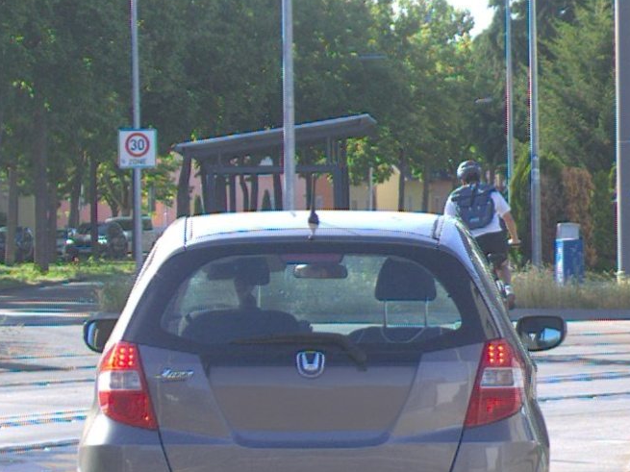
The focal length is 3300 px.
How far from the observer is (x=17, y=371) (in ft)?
96.9

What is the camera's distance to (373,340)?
11.1m

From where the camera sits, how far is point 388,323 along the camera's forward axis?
11.0 m

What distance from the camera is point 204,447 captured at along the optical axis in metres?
11.1

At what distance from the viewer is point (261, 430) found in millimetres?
10840

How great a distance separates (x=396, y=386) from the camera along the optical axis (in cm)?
1103

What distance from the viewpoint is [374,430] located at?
35.8 feet

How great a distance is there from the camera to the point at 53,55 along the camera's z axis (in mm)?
71872

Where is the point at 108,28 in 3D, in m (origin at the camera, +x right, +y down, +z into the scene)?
(-4.93, -4.93, 79.02)

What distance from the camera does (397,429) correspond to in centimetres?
1090
